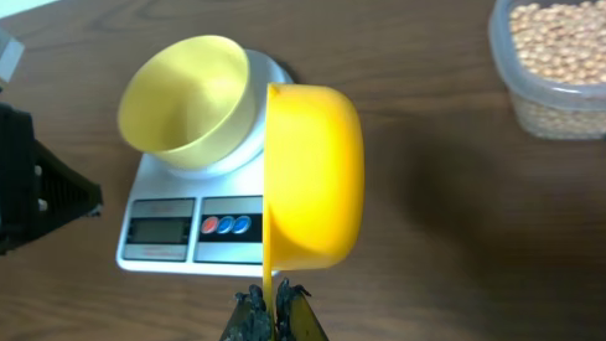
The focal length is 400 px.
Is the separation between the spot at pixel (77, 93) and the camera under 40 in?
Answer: Yes.
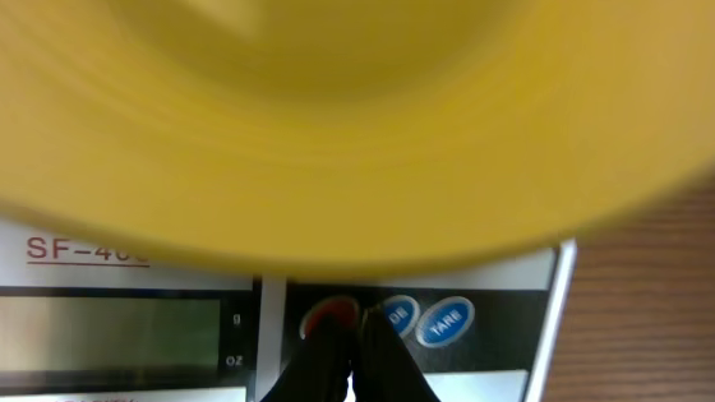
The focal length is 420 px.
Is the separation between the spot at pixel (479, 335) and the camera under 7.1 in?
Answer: Yes.
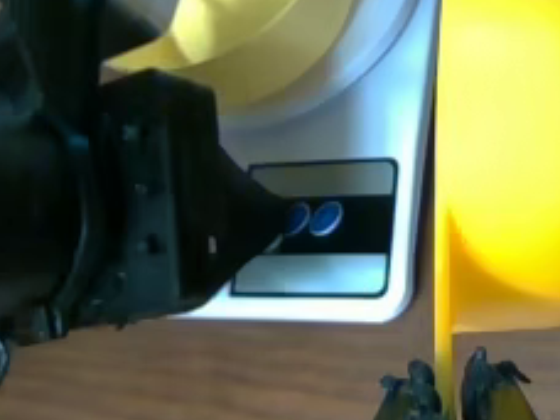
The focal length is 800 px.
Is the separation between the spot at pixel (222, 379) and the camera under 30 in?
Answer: Yes.
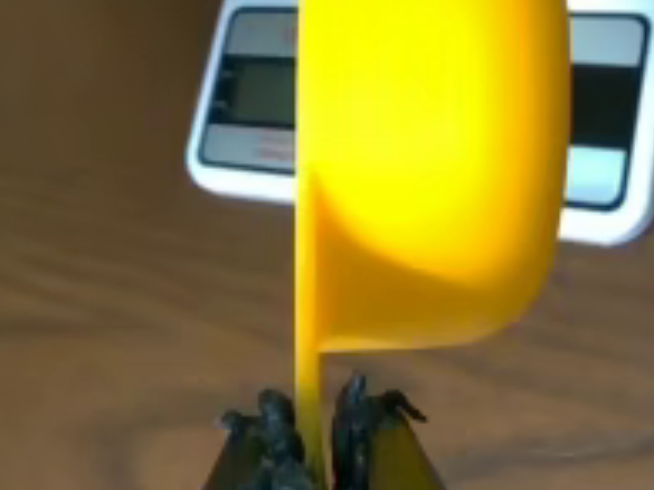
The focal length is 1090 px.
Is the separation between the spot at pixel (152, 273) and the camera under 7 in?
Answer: No.
